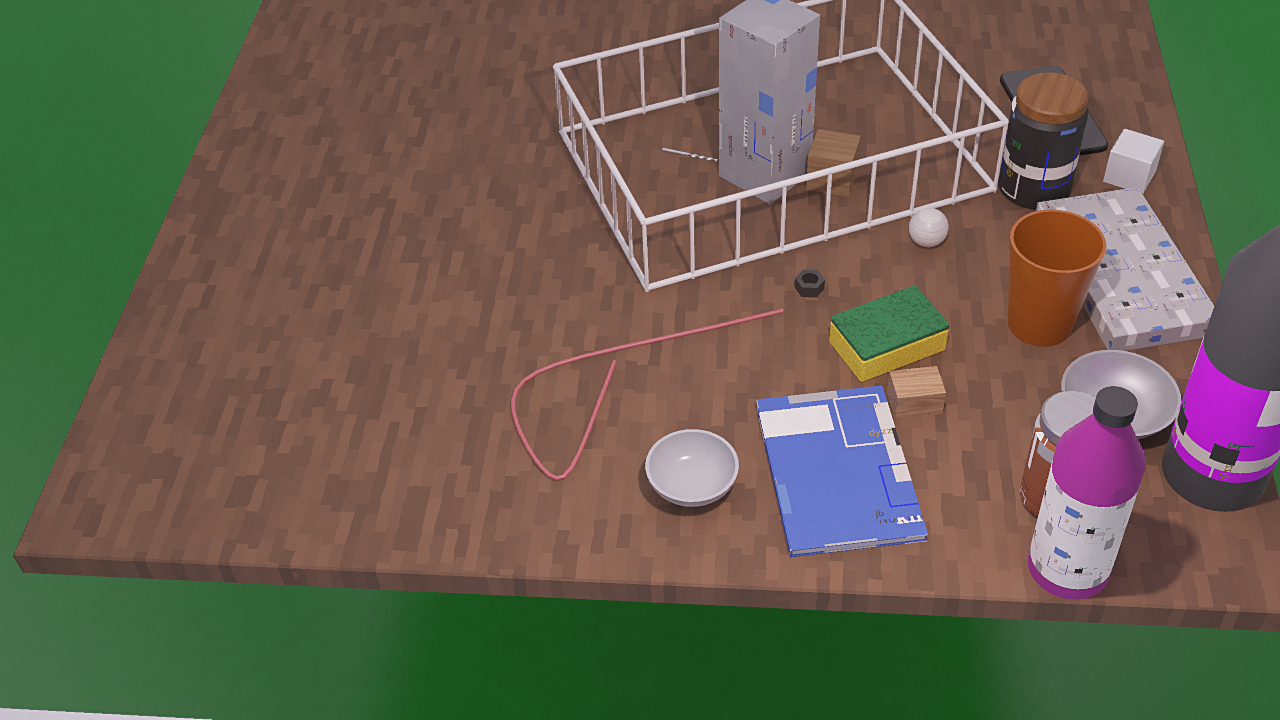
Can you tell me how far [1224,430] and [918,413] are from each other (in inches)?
10.55

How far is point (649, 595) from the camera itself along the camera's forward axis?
1.27 m

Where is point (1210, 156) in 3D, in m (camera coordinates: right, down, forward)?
(0.998, -0.356, 2.604)

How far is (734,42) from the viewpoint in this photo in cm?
146.9

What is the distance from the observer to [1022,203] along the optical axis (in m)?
1.55

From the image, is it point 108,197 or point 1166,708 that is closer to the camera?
point 1166,708

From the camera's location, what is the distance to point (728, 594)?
1.25 meters

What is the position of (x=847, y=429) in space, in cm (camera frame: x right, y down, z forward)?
(18.8, 6.3, 134.7)

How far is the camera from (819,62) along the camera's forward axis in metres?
1.73

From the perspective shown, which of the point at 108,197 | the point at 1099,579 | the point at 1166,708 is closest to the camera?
the point at 1099,579

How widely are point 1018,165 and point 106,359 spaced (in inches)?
36.70

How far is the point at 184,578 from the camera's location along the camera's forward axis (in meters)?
1.30

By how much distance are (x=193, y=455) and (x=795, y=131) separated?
0.68 metres

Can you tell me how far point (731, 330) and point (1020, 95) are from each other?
374 millimetres

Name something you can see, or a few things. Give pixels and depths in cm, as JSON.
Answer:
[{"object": "cup", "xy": [1045, 290], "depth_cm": 135.6}, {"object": "box", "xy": [766, 93], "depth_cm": 147.8}]

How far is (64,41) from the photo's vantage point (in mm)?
2984

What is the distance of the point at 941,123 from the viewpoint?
5.405 feet

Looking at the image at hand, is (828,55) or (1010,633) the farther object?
(1010,633)
